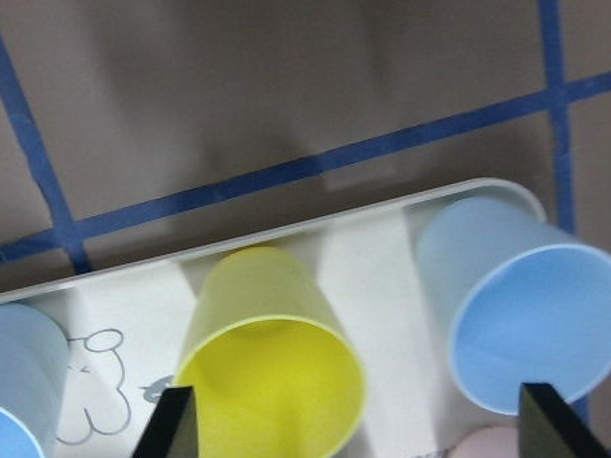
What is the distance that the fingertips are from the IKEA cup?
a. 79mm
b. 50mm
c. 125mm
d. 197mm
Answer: c. 125mm
